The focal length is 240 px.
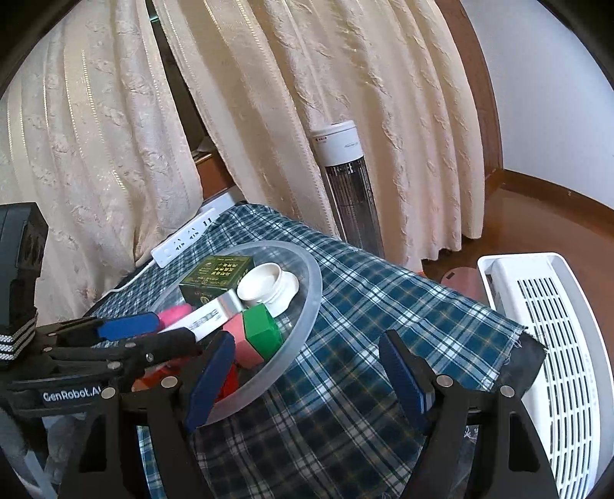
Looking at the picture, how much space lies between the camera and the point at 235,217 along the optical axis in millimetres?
512

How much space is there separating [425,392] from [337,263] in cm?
18.5

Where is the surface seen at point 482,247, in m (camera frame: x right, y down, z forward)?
(1.028, -0.137, 1.118)

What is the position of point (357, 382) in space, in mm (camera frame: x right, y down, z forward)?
(31, 72, 139)

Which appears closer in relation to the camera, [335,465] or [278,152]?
[335,465]

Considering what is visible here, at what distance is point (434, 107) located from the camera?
0.704m

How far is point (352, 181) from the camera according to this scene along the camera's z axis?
22.60 inches

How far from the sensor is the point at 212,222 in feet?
1.658

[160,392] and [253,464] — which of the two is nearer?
[160,392]

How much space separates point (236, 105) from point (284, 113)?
0.153 meters

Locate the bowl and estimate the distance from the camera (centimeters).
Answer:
(313,284), 18.3 centimeters

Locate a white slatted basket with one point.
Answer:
(557, 346)

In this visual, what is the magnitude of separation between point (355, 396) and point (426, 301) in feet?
0.293

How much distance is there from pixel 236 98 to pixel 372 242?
56.4cm

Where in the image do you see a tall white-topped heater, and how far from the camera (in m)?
(347, 188), 0.586 m

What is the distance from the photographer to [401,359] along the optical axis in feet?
0.280

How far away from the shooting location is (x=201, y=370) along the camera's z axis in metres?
0.079

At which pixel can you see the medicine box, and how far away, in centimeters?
(207,317), 17.5 centimeters

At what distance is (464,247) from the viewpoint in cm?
117.1

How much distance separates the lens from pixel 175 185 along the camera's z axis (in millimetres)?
410

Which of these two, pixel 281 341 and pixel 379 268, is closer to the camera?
pixel 281 341
